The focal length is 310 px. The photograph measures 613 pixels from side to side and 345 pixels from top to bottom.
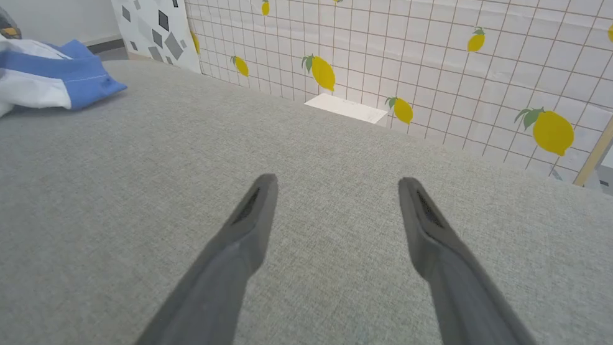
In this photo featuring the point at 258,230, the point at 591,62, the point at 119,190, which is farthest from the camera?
the point at 591,62

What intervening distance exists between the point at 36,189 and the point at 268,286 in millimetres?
182

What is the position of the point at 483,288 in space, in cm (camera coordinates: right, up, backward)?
(3.6, -2.4, -6.2)

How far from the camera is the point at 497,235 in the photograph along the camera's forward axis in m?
0.179

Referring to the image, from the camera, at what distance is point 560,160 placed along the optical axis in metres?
0.620

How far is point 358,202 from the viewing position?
0.662 feet

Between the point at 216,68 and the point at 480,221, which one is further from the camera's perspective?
the point at 216,68

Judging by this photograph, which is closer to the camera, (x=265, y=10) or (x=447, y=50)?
(x=447, y=50)

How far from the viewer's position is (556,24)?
0.512 metres

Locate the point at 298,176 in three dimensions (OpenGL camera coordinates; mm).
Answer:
(-5, -3, -225)

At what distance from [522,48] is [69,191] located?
0.729 meters

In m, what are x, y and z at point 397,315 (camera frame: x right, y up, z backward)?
(0.041, -0.065, -0.140)

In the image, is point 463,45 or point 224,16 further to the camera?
point 224,16

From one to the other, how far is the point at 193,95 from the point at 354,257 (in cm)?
27.9

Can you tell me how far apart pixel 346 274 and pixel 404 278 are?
2.9 centimetres

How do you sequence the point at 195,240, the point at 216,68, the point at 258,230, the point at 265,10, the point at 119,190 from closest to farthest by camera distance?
the point at 258,230 < the point at 195,240 < the point at 119,190 < the point at 265,10 < the point at 216,68

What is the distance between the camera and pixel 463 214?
0.633 ft

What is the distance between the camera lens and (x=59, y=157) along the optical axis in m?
0.247

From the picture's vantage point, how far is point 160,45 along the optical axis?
126.9cm

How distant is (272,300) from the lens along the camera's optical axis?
14.7 centimetres

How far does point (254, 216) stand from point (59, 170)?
0.711 ft

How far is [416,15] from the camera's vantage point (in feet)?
2.122

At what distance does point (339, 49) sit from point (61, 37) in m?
1.551
